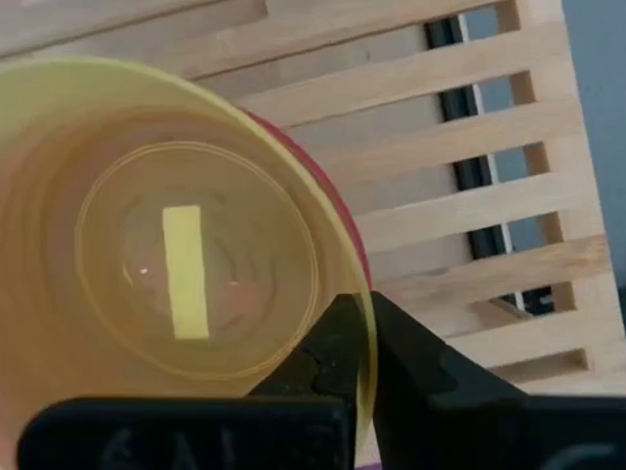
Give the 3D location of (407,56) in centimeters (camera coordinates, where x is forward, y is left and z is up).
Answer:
(15.8, -3.5, 6.7)

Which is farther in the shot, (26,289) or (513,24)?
(513,24)

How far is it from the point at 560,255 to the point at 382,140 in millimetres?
80

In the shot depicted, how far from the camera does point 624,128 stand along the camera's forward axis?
3.632ft

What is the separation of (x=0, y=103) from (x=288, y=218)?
0.080 m

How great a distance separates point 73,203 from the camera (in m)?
0.136

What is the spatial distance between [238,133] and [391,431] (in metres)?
0.085

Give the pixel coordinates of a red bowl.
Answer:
(330, 196)

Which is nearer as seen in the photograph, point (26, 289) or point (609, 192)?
point (26, 289)

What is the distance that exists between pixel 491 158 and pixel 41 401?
17.4 cm

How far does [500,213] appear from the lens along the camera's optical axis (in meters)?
0.159

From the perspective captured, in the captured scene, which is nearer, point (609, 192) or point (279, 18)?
point (279, 18)

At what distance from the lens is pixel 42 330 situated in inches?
5.26

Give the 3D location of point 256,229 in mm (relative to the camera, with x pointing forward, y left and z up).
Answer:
(137, 18, 2)

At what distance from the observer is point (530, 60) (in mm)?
155

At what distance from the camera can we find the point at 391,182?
16.1 centimetres

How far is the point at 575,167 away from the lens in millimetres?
156

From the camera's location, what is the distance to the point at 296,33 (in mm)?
158
